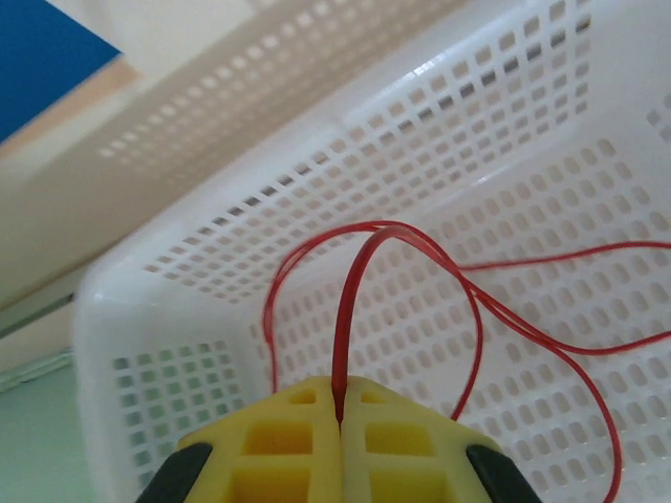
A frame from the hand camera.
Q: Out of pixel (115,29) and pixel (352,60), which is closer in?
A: Pixel (115,29).
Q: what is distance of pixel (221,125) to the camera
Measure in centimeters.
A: About 28.6 cm.
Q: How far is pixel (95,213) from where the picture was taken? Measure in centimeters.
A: About 34.1 cm.
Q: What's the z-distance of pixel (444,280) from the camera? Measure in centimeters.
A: About 24.5 cm.
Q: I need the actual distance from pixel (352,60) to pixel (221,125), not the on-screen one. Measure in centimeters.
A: About 9.9 cm.
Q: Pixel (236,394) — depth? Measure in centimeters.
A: About 27.3 cm.
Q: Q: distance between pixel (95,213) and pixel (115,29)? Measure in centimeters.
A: About 18.7 cm.
